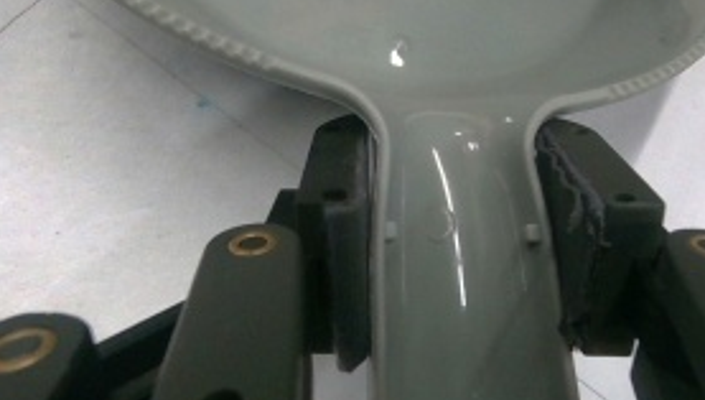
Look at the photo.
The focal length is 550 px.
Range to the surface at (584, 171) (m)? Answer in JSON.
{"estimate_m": 0.081}
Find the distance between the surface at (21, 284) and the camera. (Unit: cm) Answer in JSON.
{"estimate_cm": 11.6}
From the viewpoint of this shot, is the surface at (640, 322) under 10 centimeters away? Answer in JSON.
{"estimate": true}
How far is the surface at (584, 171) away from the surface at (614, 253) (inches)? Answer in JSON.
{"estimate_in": 0.5}
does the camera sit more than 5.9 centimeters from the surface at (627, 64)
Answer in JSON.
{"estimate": true}
